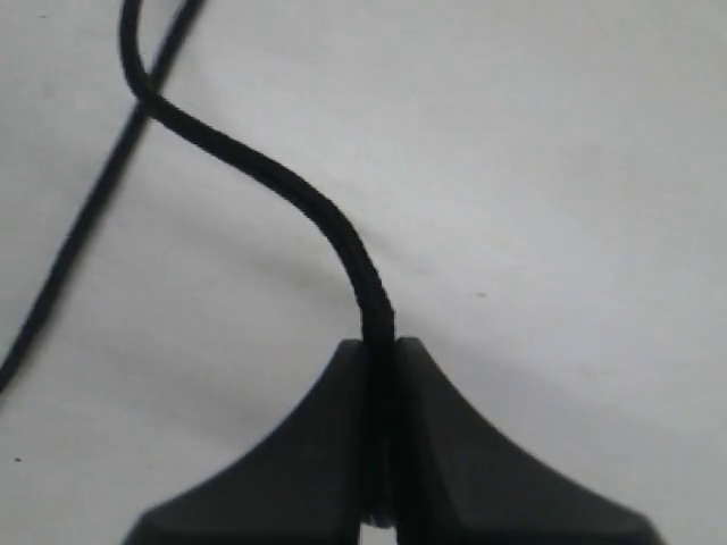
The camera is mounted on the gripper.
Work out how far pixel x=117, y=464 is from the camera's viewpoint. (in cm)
24.6

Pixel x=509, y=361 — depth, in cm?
26.0

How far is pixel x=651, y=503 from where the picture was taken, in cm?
26.6

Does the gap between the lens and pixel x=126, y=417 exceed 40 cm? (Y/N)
N

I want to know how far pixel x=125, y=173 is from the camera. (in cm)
24.5

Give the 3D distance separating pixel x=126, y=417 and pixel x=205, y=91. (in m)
0.147

